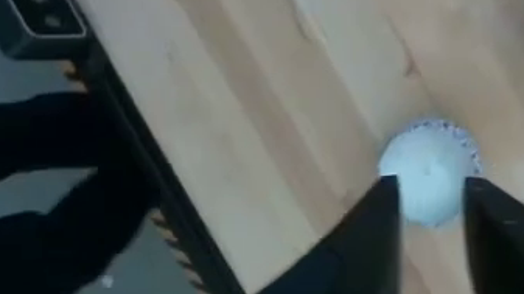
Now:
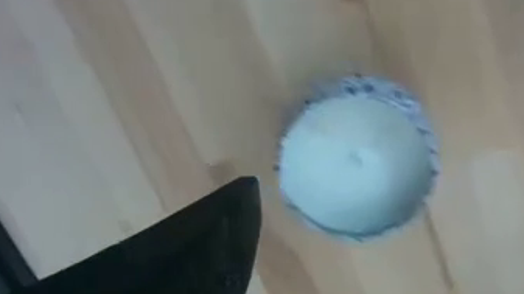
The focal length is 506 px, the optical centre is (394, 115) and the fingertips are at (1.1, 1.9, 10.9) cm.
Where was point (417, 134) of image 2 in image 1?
[463, 148]
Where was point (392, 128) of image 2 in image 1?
[447, 147]
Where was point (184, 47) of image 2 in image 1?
[314, 120]
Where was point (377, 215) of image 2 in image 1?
[447, 207]
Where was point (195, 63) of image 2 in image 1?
[321, 129]
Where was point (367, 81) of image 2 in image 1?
[426, 120]
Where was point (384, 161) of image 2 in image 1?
[446, 170]
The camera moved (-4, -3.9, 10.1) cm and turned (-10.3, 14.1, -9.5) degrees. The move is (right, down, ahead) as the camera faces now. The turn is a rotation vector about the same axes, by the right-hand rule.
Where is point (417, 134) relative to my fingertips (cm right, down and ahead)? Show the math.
Same point in image 1: (463, 148)
Lens distortion: small
With the camera's turn undone = (463, 148) rotated by (10.3, -14.1, 9.5) degrees = (339, 57)
Shift in x = 339 − 417 = -78 px
Pixels from centre = 339 − 394 = -55 px
Depth = (focal length × move right − pixels from centre × move ahead) / shift = (506 × (-4) − (-55) × 10.1) / (-78) = (-2024 − (-555.5)) / (-78) = -1468.5 / (-78) = 18.8 cm
Right of the camera = (x − centre x) × depth / focal length = (417 − 394) × 18.8 / 506 = 0.9 cm
Down from the camera = (y − centre y) × depth / focal length = (134 − 115) × 18.8 / 506 = 0.7 cm
From the fingertips = (right, down, depth) − fingertips = (0.9, 0.7, 18.8) − (1.1, 1.9, 10.9) = (-0.2, -1.2, 7.9) cm
Is that point where the fingertips would close? no
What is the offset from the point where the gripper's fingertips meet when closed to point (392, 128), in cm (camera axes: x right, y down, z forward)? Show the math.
Same point in image 1: (447, 147)
Lens distortion: small
With the camera's turn undone = (447, 147) rotated by (10.3, -14.1, 9.5) degrees = (324, 54)
Shift in y = 54 − 128 = -74 px
Pixels from centre = 54 − 115 = -61 px
Depth = (focal length × move down − pixels from centre × move ahead) / shift = (506 × (-3.9) − (-61) × 10.1) / (-74) = (-1973.4 − (-616.1)) / (-74) = -1357.3 / (-74) = 18.3 cm
Right of the camera = (x − centre x) × depth / focal length = (392 − 394) × 18.3 / 506 = -0.1 cm
Down from the camera = (y − centre y) × depth / focal length = (128 − 115) × 18.3 / 506 = 0.5 cm
From the fingertips = (right, down, depth) − fingertips = (-0.1, 0.5, 18.3) − (1.1, 1.9, 10.9) = (-1.2, -1.4, 7.4) cm
Is that point where the fingertips would close? no
